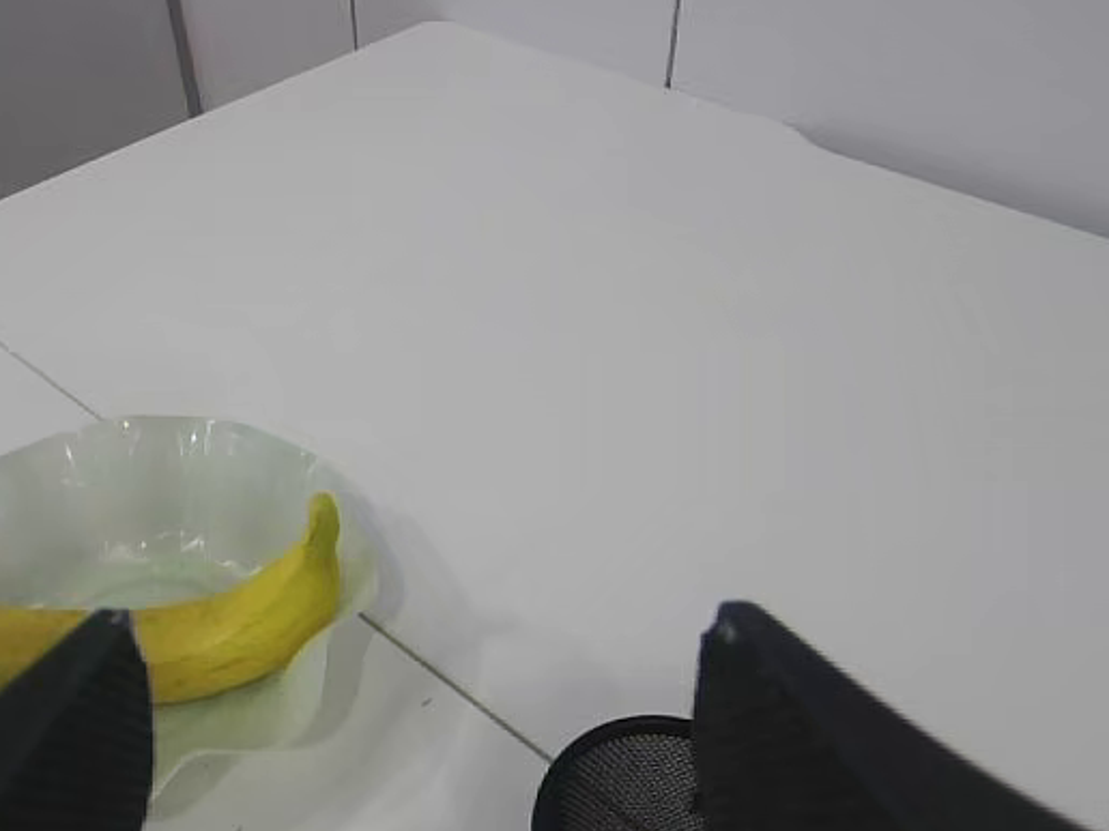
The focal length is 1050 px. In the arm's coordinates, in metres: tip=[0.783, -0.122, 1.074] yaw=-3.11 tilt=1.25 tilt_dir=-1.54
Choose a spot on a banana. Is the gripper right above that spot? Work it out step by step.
Banana: at (209, 647)
Spot straight below the gripper: below the picture
Error right in the picture ≈ -0.083 m
Error up in the picture ≈ 0.192 m
Picture right, in the arm's axes = (cos(yaw), sin(yaw)) = (cos(-3.11), sin(-3.11)) = (-1.000, -0.032)
Picture up, in the arm's axes = (-sin(yaw), cos(yaw)) = (0.032, -1.000)
Move = error right × picture right + error up × picture up = -0.083 × (-1.000, -0.032) + 0.192 × (0.032, -1.000) = (0.089, -0.189) m
Target = tip + move = (0.783, -0.122) + (0.089, -0.189) = (0.872, -0.311) m
Length of the move = √(0.089² + (-0.189)²) = 0.209 m
Lined up (within 0.02 m)? 0.209 ≥ 0.02, so no
